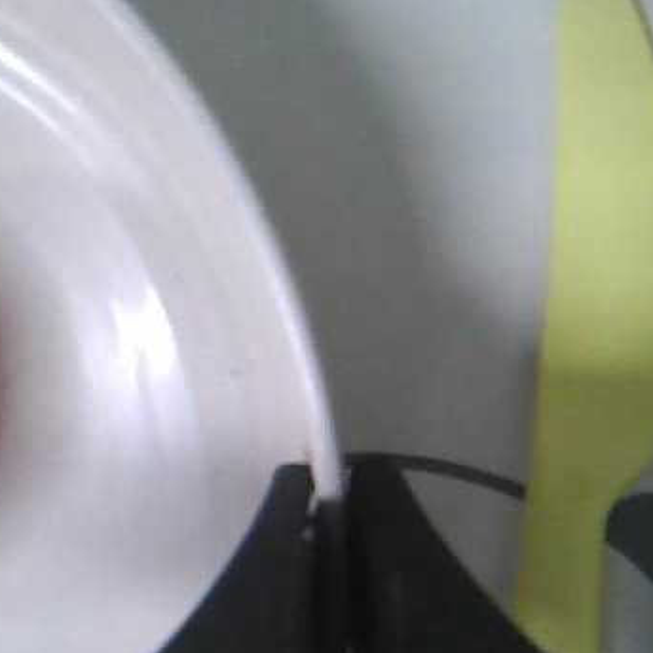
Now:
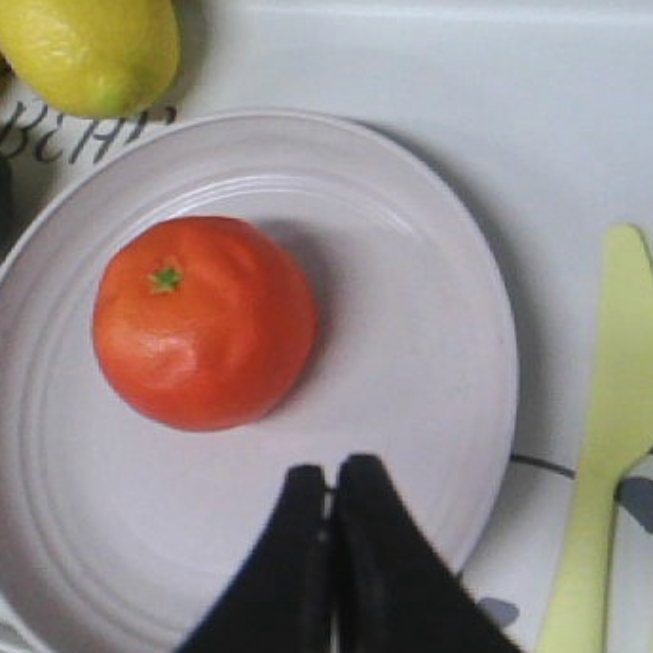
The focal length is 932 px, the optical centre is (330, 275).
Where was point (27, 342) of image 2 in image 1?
out of view
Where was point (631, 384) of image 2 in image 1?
[625, 308]
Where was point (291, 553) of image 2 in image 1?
on the gripper
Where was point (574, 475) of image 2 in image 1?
[522, 493]
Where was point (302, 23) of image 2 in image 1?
out of view
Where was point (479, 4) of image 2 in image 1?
out of view
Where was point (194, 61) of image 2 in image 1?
out of view
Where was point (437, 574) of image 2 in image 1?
on the gripper
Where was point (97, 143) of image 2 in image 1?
out of view
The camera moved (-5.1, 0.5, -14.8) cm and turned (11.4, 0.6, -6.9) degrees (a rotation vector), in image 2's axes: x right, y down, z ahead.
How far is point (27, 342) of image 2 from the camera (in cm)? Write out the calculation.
Same point in image 1: out of view, so can't triangulate
Depth ≈ 34.4 cm
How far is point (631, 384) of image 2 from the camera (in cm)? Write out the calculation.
Same point in image 1: (625, 308)
Lens distortion: small
With the camera's turn undone = (625, 308) rotated by (-11.4, -0.6, 6.9) degrees = (606, 533)
Shift in y = 533 - 384 = 149 px
Pixels from centre = 533 - 275 = 258 px
Depth = (focal length × move down - pixels from centre × move ahead) / shift = (932 × 0.5 - 258 × (-14.8)) / 149 = (466 - (-3818.4)) / 149 = 4284.4 / 149 = 28.8 cm
